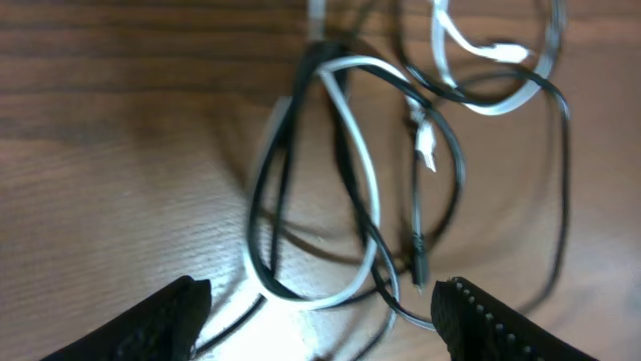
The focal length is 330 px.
Operator: What is the true 3D distance from the spot at x=279, y=229 to the spot at x=14, y=132? Round it.
Robot: They're about 12 centimeters apart.
Operator: Is the spot at x=310, y=53 more remote from the camera than the spot at x=521, y=216? Answer yes or no.
Robot: no
Operator: I want to know how far the spot at x=171, y=209 is from the camera. Round it.
Robot: The depth is 15 centimeters.
Operator: How far from the camera would you say the spot at x=178, y=300 is? Round it.
Robot: I'd estimate 9 centimeters.
Operator: Estimate the camera's range to the spot at x=279, y=229. Round it.
Robot: Somewhere near 17 centimeters.
Operator: Depth reading at the spot at x=97, y=264? Round it.
Robot: That's 15 centimeters.
